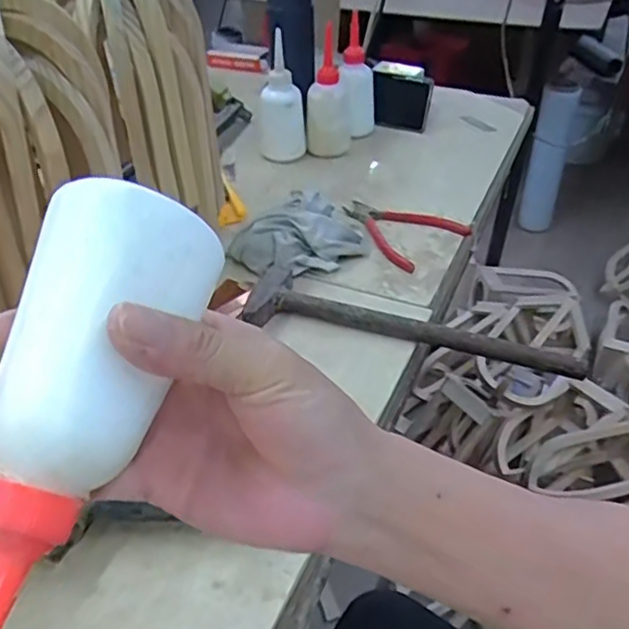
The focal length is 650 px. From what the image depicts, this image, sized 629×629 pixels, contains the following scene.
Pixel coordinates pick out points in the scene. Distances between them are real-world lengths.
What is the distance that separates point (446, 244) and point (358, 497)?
546 millimetres

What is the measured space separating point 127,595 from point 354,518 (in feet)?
0.803

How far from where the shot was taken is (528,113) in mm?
1098

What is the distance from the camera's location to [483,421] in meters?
1.182

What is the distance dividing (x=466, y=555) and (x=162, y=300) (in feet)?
0.507

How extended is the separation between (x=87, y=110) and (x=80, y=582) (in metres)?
0.353

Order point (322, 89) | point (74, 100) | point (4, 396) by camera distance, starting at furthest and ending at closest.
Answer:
point (322, 89), point (74, 100), point (4, 396)

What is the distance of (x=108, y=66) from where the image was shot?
592 mm

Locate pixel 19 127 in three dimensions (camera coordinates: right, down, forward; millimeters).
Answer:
(-215, -136, 472)

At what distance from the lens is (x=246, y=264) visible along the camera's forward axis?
0.706 metres

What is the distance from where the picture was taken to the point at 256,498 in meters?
0.237

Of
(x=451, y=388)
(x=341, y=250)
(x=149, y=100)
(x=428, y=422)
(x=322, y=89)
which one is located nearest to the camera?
(x=149, y=100)

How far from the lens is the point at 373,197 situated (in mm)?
853

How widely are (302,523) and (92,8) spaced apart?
510 millimetres

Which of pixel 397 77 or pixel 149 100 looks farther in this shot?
pixel 397 77

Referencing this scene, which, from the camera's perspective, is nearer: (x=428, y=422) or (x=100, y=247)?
(x=100, y=247)

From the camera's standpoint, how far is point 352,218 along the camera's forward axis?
2.578 feet

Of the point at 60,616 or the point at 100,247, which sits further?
the point at 60,616

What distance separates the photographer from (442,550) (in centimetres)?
25.1

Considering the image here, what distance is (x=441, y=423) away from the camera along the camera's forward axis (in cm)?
136.3

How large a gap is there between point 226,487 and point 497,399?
39.78 inches

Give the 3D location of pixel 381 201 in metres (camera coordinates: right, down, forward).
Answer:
(0.089, -0.149, 0.852)

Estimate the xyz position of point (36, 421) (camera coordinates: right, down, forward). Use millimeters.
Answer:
(-84, 32, 195)
